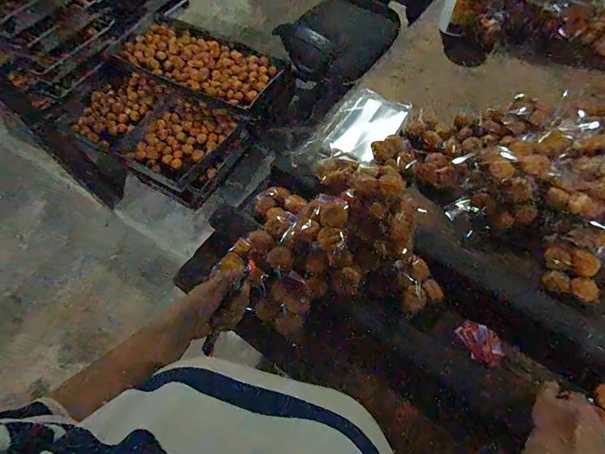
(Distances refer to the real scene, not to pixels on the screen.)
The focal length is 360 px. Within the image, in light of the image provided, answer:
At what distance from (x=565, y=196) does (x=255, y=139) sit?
0.653 metres

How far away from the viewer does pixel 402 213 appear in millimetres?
650

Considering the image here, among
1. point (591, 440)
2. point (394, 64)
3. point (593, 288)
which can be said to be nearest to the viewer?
point (591, 440)

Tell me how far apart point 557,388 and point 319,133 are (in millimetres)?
657

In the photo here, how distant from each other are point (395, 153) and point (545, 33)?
67.0 centimetres

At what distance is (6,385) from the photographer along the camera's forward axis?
50.3cm

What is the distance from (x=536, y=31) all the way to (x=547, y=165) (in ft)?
1.868

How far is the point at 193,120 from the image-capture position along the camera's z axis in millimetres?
731

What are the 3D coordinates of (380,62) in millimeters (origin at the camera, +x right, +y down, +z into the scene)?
(226, -473, 1035)

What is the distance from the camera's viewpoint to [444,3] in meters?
1.060

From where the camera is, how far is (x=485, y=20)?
1.060 metres

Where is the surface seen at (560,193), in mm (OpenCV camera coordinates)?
(522, -69, 725)

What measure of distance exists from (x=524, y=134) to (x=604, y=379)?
1.652ft

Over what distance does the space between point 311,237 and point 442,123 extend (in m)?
0.476

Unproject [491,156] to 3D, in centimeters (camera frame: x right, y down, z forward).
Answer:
(40.7, -15.1, 77.4)

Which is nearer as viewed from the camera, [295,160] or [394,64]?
[295,160]

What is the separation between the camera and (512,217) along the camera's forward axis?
742 millimetres

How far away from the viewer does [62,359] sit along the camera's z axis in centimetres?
55.6

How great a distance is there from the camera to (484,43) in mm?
1062

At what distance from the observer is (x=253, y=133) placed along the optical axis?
31.44 inches

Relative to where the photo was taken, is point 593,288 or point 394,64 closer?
point 593,288

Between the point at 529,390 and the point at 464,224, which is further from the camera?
the point at 464,224

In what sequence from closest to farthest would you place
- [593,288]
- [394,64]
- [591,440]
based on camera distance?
1. [591,440]
2. [593,288]
3. [394,64]
